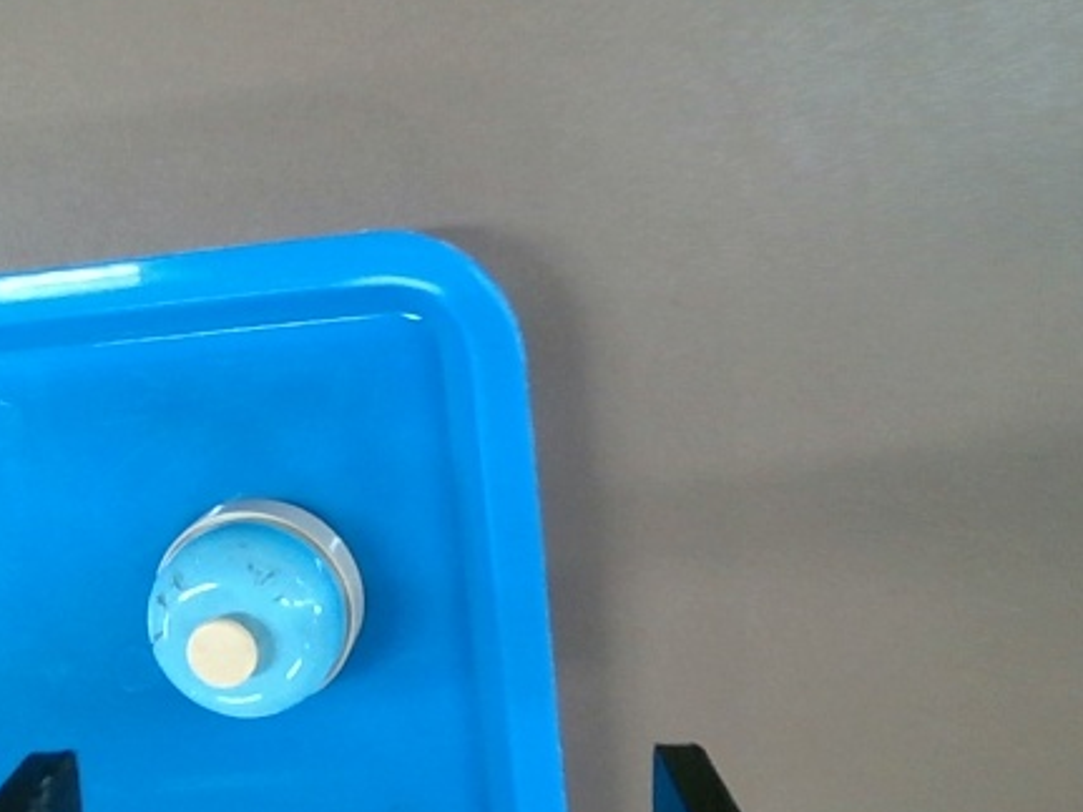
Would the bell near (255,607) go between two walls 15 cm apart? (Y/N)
Y
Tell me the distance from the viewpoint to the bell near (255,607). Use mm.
Roughly 270 mm from the viewpoint.
